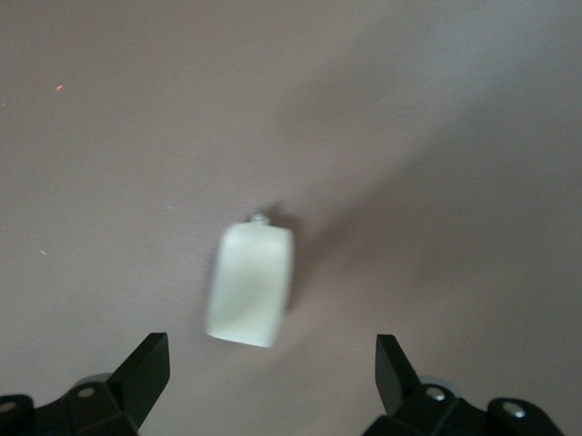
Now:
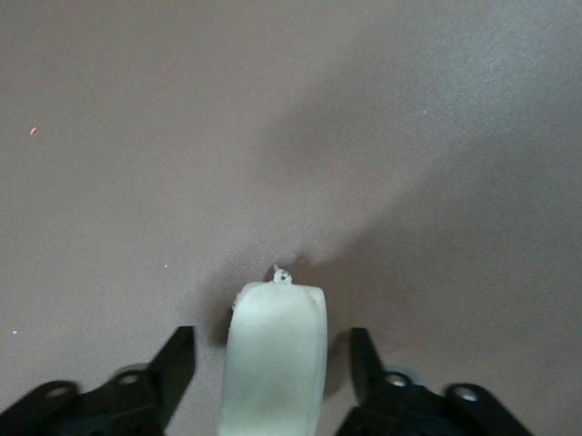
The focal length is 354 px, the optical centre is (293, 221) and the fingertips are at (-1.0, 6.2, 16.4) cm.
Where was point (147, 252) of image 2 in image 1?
[153, 195]
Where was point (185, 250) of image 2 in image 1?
[184, 196]
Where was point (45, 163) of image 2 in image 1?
[69, 116]
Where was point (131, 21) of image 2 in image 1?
[145, 3]
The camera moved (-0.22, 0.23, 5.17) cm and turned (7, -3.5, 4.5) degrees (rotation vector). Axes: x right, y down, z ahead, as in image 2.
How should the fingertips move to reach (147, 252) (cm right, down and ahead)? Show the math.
In image 1: (153, 195)
Lens distortion: small
Corrected for the turn = (153, 195) rotated by (-7, 3.5, -4.5) degrees = (178, 248)
Disparity in x = 178 - 147 = 31 px
Pixels from centre = 178 - 293 = -115 px
Depth = (focal length * move right - pixels from centre * move ahead) / disparity = (354 * (-0.22) - (-115) * 5.17) / 31 = (-77.88 - (-594.55)) / 31 = 516.67 / 31 = 16.7 cm
Right of the camera = (x - centre x) * depth / focal length = (147 - 293) * 16.7 / 354 = -6.9 cm
Down from the camera = (y - centre y) * depth / focal length = (252 - 221) * 16.7 / 354 = 1.5 cm
Offset = (right, down, depth) - fingertips = (-6.9, 1.5, 16.7) - (-1.0, 6.2, 16.4) = (-5.9, -4.7, 0.3) cm
Would the fingertips close on that exact spot? no
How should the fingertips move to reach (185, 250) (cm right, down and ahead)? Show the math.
In image 1: (184, 196)
Lens distortion: small
Corrected for the turn = (184, 196) rotated by (-7, 3.5, -4.5) degrees = (207, 247)
Disparity in x = 207 - 185 = 22 px
Pixels from centre = 207 - 293 = -86 px
Depth = (focal length * move right - pixels from centre * move ahead) / disparity = (354 * (-0.22) - (-86) * 5.17) / 22 = (-77.88 - (-444.62)) / 22 = 366.74 / 22 = 16.7 cm
Right of the camera = (x - centre x) * depth / focal length = (185 - 293) * 16.7 / 354 = -5.1 cm
Down from the camera = (y - centre y) * depth / focal length = (250 - 221) * 16.7 / 354 = 1.4 cm
Offset = (right, down, depth) - fingertips = (-5.1, 1.4, 16.7) - (-1.0, 6.2, 16.4) = (-4.1, -4.8, 0.3) cm
Would the fingertips close on that exact spot? no
